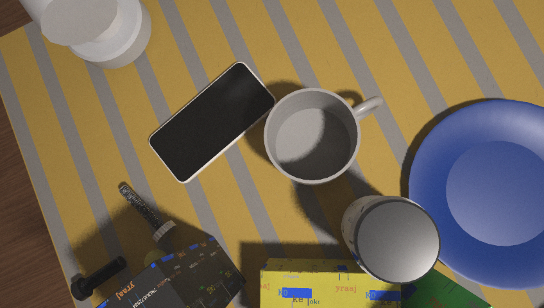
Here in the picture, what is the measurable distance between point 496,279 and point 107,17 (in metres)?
0.483

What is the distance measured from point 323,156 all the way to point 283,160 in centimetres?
4.5

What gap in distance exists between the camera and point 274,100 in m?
0.456

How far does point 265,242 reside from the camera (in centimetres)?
44.9

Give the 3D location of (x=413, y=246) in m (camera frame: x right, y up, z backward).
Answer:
(0.108, -0.070, -0.300)

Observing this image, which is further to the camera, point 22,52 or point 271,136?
point 22,52

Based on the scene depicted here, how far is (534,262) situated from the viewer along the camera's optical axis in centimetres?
40.4

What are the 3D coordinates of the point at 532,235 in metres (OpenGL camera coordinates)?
(0.274, -0.085, -0.413)

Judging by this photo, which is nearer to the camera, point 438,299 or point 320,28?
point 438,299

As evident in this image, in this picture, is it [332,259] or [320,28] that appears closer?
[332,259]

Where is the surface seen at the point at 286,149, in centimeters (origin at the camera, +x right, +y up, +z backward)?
(1.7, 0.5, -45.3)

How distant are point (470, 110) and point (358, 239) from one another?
0.218m

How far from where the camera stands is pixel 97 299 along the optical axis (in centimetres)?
46.5

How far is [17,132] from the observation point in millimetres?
499

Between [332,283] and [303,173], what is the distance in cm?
13.1

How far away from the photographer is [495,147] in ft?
1.399

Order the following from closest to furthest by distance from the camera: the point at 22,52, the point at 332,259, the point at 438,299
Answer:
the point at 438,299 → the point at 332,259 → the point at 22,52

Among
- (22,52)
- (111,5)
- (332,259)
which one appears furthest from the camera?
(22,52)

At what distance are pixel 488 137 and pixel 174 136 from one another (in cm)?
35.3

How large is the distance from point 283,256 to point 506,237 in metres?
0.238

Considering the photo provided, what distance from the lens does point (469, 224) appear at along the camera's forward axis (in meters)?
0.422

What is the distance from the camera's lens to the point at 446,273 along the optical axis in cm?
42.3

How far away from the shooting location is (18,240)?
4.497 ft
